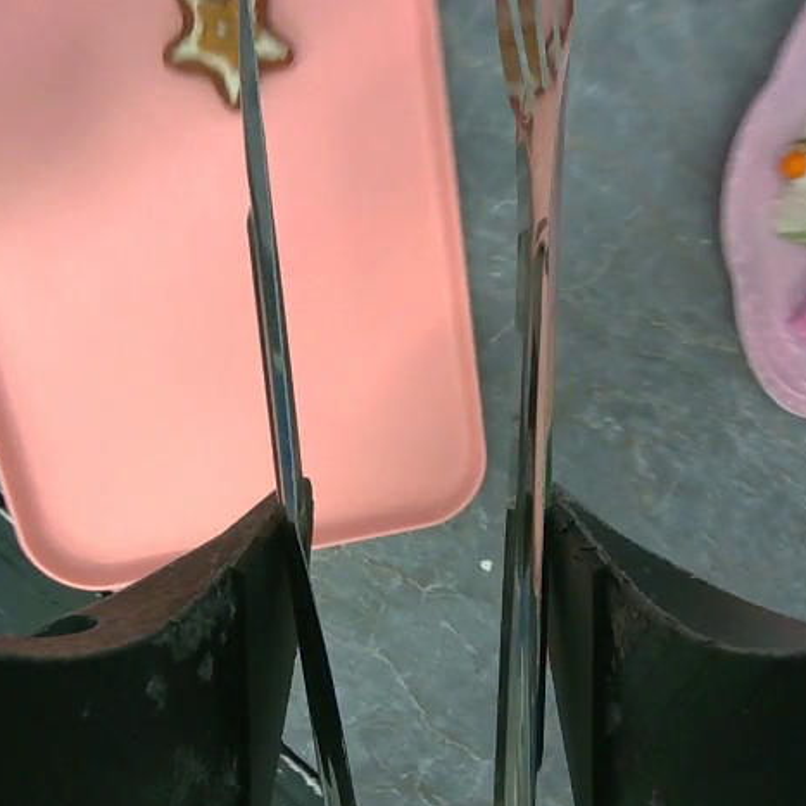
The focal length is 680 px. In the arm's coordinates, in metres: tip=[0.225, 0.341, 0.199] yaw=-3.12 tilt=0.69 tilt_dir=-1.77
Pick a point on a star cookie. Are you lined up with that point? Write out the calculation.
Star cookie: pixel (216, 42)
Spot straight below the gripper: (351, 372)
Error right in the picture ≈ -0.052 m
Error up in the picture ≈ 0.138 m
Picture right, in the arm's axes = (cos(yaw), sin(yaw)) = (cos(-3.12), sin(-3.12)) = (-1.000, -0.022)
Picture up, in the arm's axes = (-sin(yaw), cos(yaw)) = (0.022, -1.000)
Move = error right × picture right + error up × picture up = -0.052 × (-1.000, -0.022) + 0.138 × (0.022, -1.000) = (0.055, -0.137) m
New position = tip + move = (0.225, 0.341) + (0.055, -0.137) = (0.280, 0.204) m
Length of the move = √(0.055² + (-0.137)²) = 0.148 m
Lined up (within 0.02 m)? 0.148 ≥ 0.02, so no
